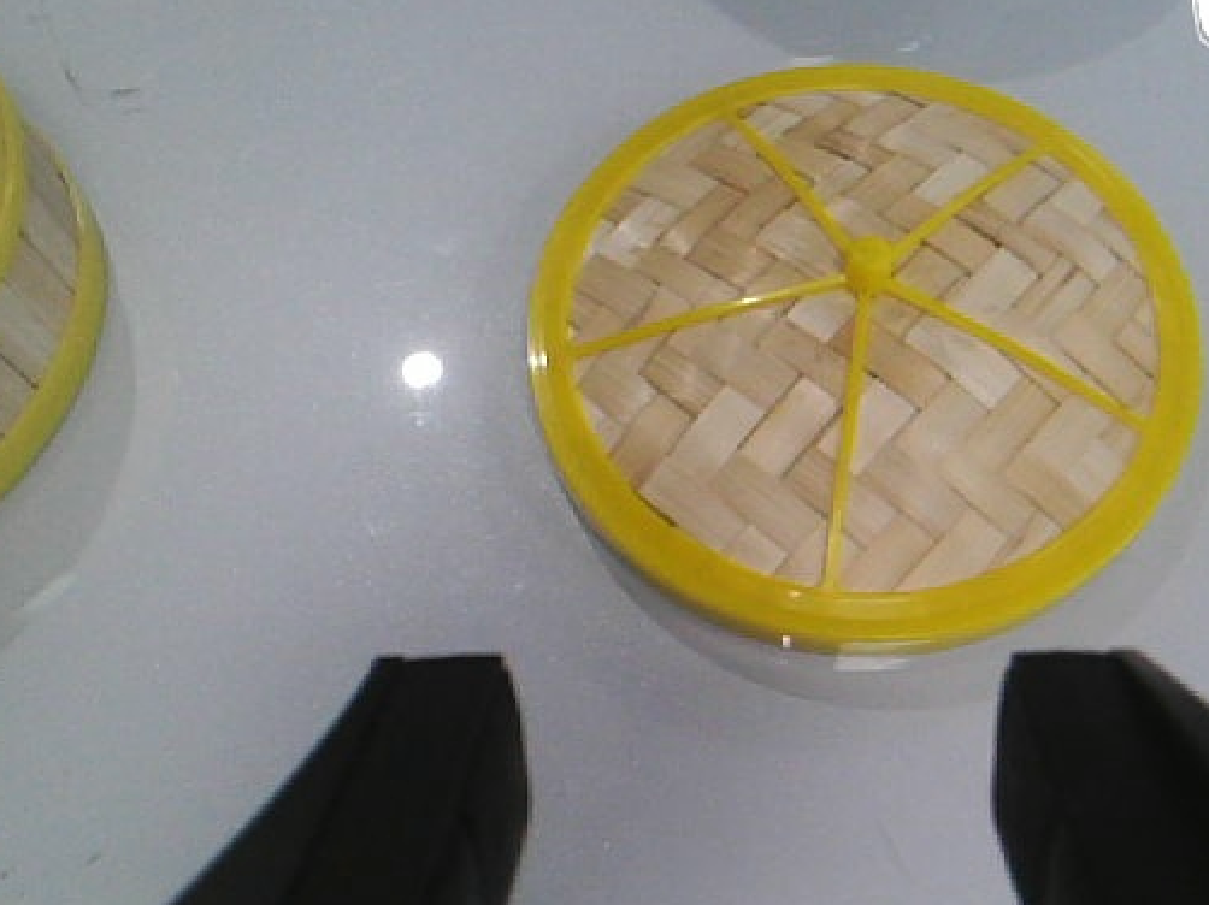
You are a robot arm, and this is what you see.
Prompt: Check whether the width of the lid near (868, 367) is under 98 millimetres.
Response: Nope.

